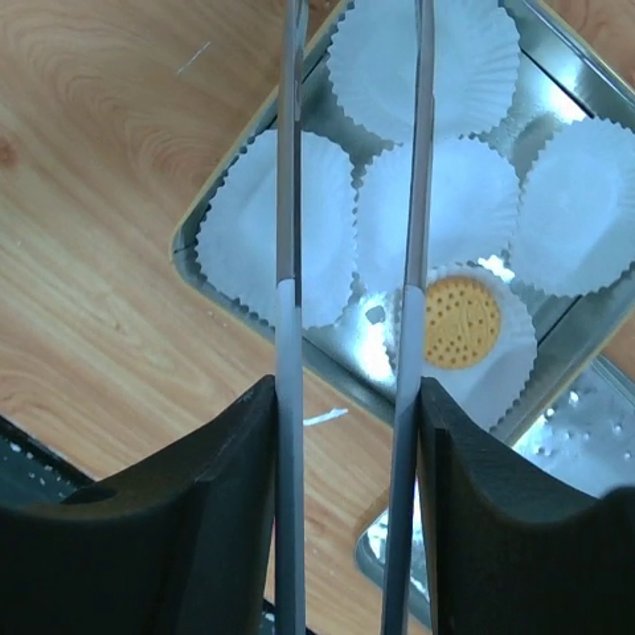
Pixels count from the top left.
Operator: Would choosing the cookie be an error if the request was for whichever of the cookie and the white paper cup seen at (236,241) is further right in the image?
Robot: no
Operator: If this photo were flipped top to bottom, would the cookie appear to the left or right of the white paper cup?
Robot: right
